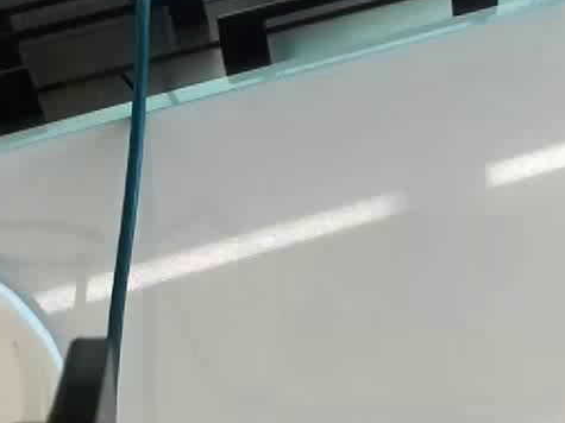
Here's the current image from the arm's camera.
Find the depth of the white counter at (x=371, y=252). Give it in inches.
23.9 in
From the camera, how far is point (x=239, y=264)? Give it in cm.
58.1 cm
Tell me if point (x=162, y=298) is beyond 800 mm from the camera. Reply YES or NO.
NO
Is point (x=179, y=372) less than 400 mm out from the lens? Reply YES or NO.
NO
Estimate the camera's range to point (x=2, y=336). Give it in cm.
54.7 cm
